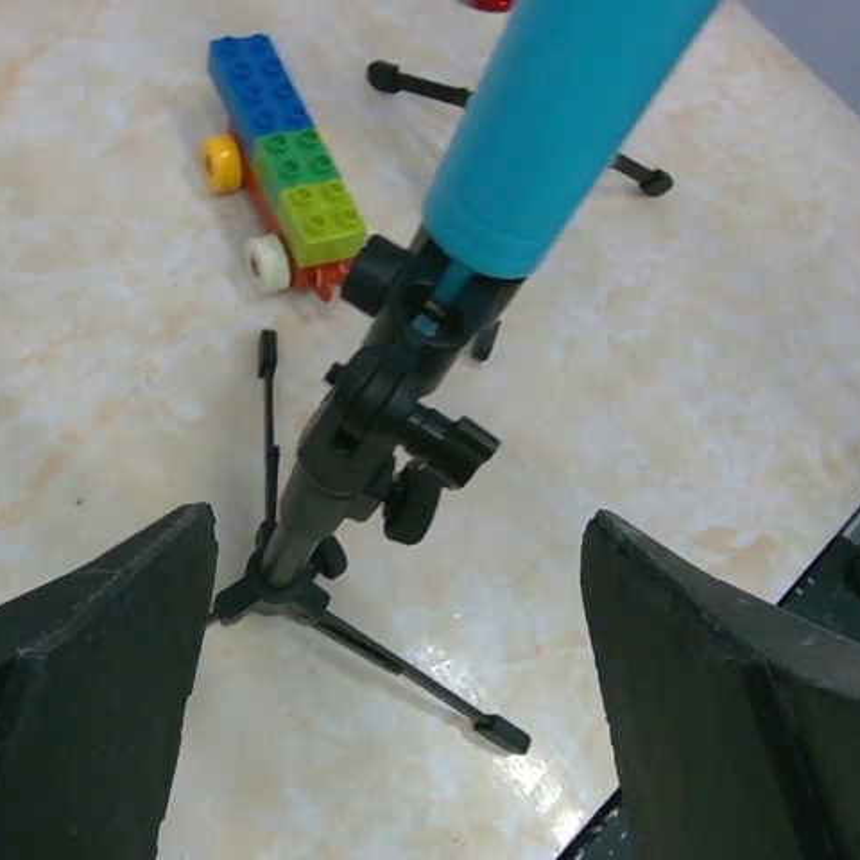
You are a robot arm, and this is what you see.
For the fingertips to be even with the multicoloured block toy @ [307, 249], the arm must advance 20.7 centimeters.
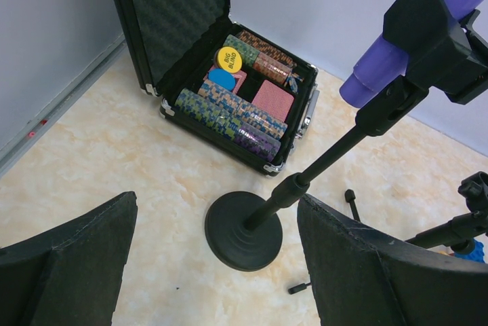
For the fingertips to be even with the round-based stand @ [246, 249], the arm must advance 7.7 centimeters.
